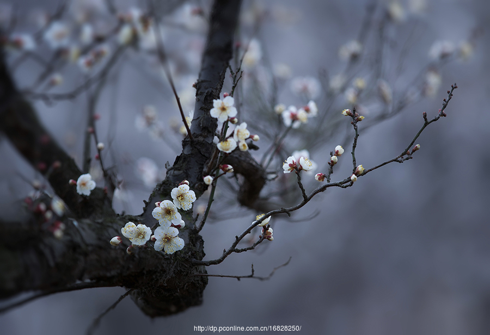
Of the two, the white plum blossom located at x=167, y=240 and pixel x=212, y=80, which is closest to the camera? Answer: the white plum blossom located at x=167, y=240
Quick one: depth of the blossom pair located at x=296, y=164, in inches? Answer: 13.9 in
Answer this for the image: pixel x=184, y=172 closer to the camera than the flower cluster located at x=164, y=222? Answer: nope
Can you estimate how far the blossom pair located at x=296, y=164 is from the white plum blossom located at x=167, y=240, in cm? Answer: 12.5 cm
